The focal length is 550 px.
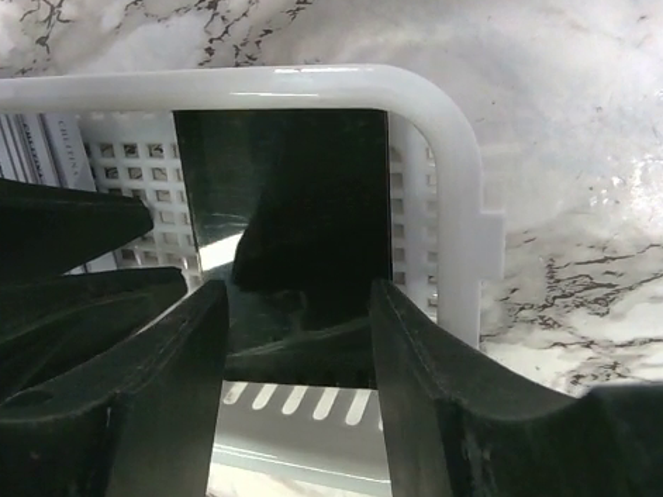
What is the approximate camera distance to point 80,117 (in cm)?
16.8

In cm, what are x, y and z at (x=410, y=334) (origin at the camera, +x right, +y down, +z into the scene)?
(1.4, 1.6, 10.3)

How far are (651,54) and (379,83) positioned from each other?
0.067 metres

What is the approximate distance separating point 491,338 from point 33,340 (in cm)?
11.9

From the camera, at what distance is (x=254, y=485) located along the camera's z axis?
221mm

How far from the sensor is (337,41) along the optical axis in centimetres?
14.2

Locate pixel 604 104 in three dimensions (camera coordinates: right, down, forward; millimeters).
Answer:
(64, -33, 128)

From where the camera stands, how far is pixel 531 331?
0.512 ft

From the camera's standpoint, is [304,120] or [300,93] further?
[304,120]

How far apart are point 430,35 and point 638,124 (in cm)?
5.3

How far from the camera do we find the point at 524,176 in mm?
140

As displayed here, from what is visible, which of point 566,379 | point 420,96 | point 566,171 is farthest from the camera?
point 566,379

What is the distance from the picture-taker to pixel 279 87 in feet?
0.347

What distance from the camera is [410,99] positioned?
0.098 metres

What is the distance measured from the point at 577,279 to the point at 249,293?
0.299 ft

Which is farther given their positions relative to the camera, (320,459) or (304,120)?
(320,459)

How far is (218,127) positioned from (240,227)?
0.029 metres

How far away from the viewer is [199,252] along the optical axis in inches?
6.72

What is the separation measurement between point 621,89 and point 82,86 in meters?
0.123

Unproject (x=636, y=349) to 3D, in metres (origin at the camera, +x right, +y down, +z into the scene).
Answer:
(0.081, 0.027, 0.149)

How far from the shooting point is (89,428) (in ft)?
0.204

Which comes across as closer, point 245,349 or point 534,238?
point 534,238

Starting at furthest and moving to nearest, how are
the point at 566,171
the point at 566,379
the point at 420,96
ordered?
the point at 566,379 → the point at 566,171 → the point at 420,96
